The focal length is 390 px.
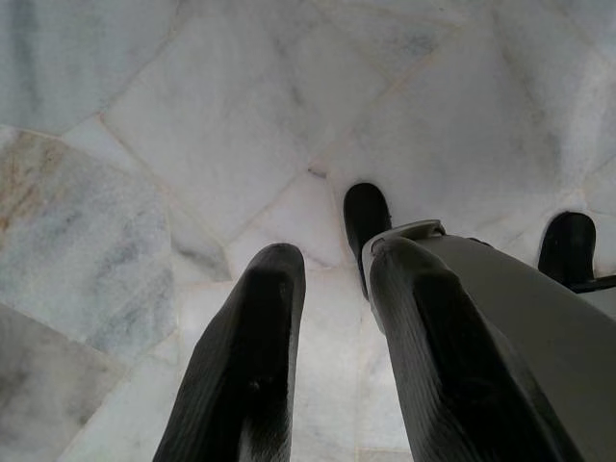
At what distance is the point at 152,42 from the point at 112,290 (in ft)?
1.37

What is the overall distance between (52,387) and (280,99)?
647 millimetres

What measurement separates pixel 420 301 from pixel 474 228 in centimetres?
60.1

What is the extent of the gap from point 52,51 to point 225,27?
0.957 ft

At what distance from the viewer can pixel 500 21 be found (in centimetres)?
59.1

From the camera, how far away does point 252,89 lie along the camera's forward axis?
0.62 meters

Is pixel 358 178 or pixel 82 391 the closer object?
pixel 358 178

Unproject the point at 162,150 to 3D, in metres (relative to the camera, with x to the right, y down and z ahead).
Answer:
(-0.244, -0.131, 0.646)

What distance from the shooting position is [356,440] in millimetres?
665

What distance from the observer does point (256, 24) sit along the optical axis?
612 mm

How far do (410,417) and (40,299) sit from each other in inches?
31.34

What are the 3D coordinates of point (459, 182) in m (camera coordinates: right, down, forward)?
(0.234, -0.075, 0.615)

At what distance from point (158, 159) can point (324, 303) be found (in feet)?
1.20

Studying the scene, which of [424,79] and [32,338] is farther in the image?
[32,338]

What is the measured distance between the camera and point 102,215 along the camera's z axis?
66.7cm

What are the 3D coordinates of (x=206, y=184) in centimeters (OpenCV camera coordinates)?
(-17.1, -7.5, 64.7)

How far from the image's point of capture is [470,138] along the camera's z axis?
608 millimetres

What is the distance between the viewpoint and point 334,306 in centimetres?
64.9

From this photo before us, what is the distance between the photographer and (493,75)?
1.963ft

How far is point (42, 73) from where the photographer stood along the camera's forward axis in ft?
2.12

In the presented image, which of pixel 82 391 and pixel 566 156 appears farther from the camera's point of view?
pixel 82 391
